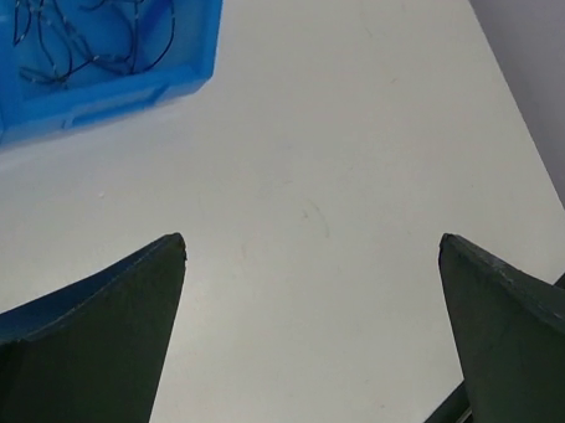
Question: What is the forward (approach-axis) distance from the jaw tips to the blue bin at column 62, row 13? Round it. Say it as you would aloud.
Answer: twenty-six centimetres

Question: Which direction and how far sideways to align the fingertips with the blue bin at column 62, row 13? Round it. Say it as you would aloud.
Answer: nineteen centimetres to the left

